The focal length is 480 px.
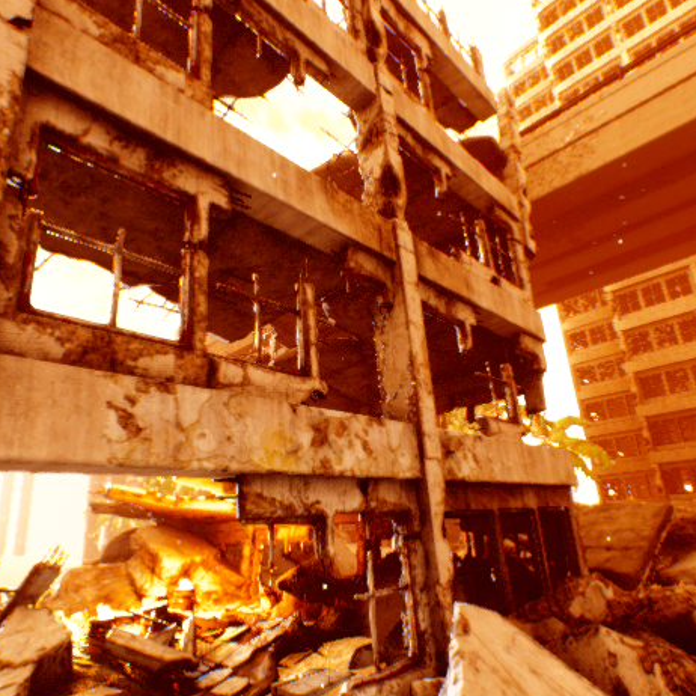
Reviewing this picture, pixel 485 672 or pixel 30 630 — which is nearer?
pixel 485 672

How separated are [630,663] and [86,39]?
24.6ft

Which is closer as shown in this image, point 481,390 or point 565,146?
point 481,390

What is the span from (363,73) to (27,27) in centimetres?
525

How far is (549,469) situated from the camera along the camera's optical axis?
875 centimetres

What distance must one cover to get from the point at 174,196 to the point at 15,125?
4.50ft

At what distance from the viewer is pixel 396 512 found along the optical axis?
555 cm

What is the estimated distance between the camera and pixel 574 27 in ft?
142

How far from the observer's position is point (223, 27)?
22.8 feet

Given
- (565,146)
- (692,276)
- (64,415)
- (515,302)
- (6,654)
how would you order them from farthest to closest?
(692,276), (565,146), (515,302), (6,654), (64,415)

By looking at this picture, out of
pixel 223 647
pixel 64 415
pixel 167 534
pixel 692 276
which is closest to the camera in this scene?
pixel 64 415

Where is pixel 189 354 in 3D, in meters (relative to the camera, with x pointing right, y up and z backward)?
(-1.39, -0.07, -4.14)

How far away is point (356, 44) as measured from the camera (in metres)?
8.23

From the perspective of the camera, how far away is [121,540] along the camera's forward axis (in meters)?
17.0

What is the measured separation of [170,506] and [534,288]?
24.6m

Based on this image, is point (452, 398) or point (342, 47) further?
point (452, 398)

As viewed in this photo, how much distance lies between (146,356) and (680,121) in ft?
69.9

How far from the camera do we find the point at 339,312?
32.2 feet

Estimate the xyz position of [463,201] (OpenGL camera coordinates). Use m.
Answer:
(2.51, 3.20, -10.96)

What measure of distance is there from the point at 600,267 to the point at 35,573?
2993 cm

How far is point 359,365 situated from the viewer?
11835 millimetres

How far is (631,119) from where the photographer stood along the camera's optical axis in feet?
63.2

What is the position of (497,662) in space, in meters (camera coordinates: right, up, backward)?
(1.22, -2.57, -3.87)
